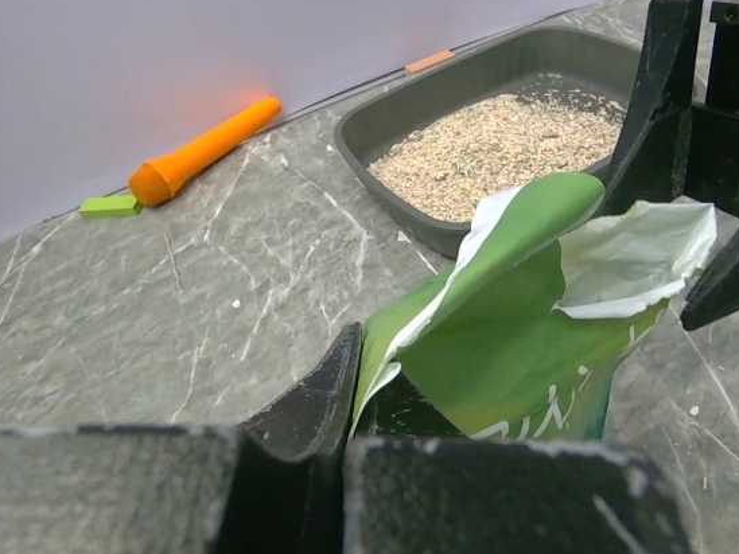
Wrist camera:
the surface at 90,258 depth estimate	0.604 m
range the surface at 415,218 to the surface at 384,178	0.143 m
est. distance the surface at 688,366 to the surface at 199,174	0.577 m
